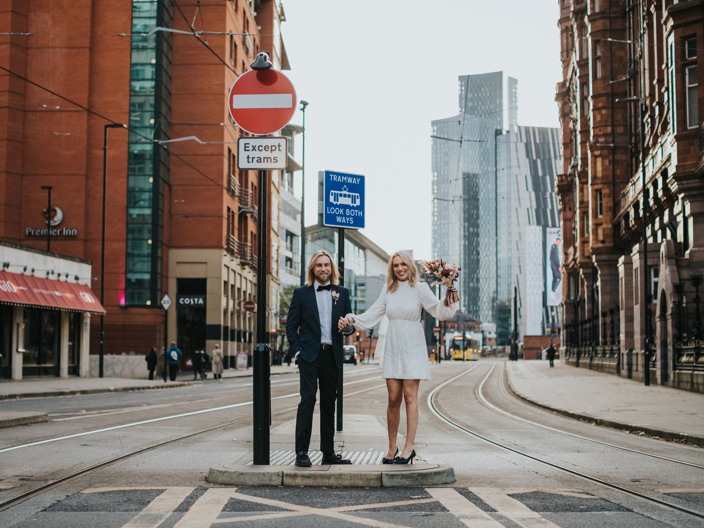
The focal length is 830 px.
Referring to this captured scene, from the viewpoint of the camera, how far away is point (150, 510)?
5.84m

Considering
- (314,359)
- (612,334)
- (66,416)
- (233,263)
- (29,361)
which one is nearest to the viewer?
(314,359)

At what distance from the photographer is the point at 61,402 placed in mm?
20063

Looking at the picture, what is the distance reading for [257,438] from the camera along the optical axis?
735 cm

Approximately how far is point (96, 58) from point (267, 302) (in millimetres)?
29092

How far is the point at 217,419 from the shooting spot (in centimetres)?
1485

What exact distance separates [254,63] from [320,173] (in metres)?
3.23

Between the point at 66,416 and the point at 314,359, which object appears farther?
the point at 66,416

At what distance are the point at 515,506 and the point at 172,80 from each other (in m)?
48.9

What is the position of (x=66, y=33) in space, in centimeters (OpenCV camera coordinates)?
(-1600, -1290, 4635)

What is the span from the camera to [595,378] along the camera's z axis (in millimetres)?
36679

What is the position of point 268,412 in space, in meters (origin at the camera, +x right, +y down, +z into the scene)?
(-0.75, 1.33, 7.46)

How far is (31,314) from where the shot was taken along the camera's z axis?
33.7 m

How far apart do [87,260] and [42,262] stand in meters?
4.98

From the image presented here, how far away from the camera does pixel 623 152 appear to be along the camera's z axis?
46.6 m

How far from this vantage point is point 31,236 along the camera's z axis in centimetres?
4682

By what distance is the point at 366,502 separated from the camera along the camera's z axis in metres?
6.20

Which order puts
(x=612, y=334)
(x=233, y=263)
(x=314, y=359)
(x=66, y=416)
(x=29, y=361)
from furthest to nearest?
(x=233, y=263)
(x=612, y=334)
(x=29, y=361)
(x=66, y=416)
(x=314, y=359)

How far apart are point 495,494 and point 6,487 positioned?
400 centimetres

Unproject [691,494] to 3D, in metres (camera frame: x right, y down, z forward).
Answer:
(2.71, 1.85, 6.69)

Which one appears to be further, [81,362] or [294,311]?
[81,362]

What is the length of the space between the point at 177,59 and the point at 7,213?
1424 centimetres

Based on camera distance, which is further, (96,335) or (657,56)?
(96,335)
